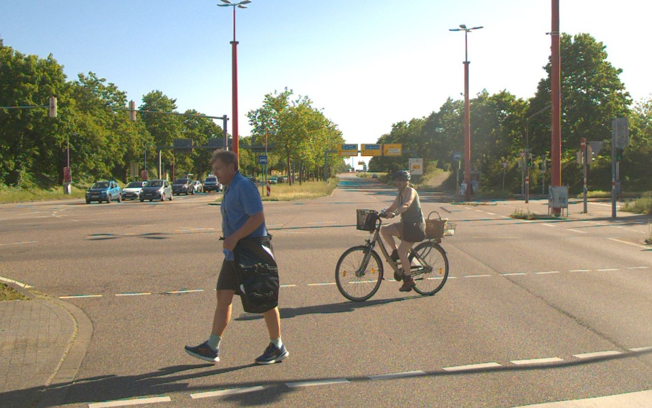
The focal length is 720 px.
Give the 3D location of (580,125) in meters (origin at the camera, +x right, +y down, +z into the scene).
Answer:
(24.53, -7.23, 68.57)

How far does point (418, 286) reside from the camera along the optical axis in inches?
384

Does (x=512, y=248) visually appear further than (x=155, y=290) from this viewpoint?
Yes

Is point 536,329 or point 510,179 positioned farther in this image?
point 510,179

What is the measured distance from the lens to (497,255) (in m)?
15.1

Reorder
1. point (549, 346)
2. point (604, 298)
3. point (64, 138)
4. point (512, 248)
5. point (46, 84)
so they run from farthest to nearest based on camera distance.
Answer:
point (64, 138) > point (46, 84) > point (512, 248) > point (604, 298) > point (549, 346)

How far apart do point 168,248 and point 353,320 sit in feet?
29.5

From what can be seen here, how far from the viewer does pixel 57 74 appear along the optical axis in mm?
65338

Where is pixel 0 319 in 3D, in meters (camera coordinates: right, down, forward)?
(-3.71, 1.25, 8.37)

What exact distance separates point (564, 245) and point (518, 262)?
13.1 ft

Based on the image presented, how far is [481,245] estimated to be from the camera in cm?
1714

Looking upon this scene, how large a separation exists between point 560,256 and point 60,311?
1009 cm

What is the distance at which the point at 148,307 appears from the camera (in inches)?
357

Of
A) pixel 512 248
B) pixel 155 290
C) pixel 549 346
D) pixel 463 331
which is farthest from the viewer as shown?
pixel 512 248

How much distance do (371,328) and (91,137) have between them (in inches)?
2927

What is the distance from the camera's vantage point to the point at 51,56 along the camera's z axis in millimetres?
65742

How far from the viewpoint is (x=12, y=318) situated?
8.41 metres

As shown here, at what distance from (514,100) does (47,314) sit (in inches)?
2740

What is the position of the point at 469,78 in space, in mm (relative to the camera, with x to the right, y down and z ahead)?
(10946, -9174, 54541)

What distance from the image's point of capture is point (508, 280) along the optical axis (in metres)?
11.5

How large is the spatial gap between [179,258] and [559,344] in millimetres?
8789

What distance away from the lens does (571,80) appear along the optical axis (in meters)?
63.9

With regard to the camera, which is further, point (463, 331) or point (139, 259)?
point (139, 259)
